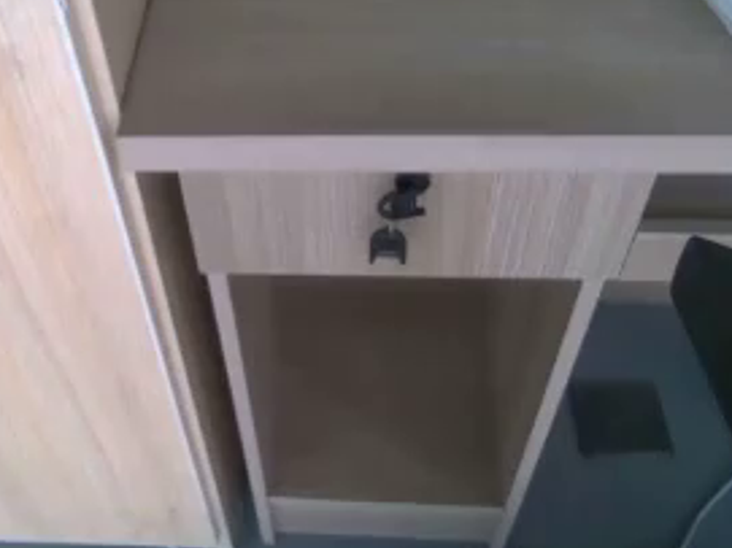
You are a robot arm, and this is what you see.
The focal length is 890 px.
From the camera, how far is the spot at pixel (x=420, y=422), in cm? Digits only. 90.3
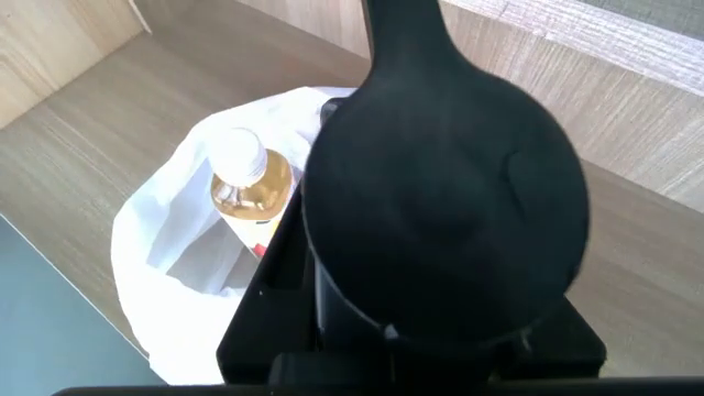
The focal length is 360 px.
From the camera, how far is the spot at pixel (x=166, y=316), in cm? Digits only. 31.9
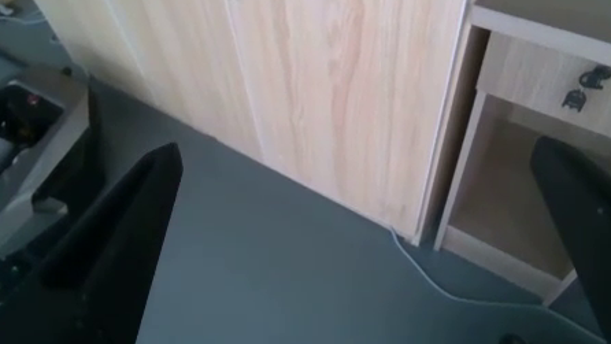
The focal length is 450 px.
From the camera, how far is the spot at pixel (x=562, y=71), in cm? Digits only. 51.2
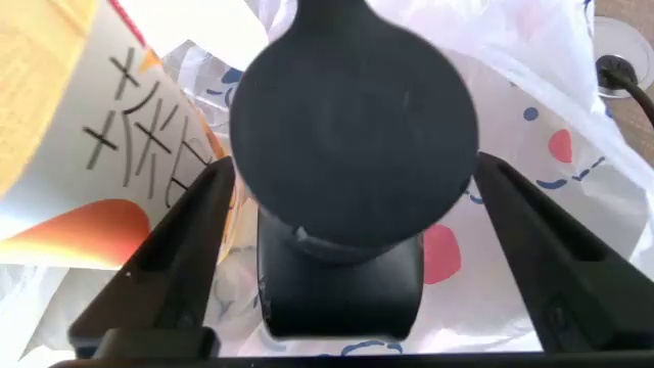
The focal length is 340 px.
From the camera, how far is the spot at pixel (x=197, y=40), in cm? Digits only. 20.0
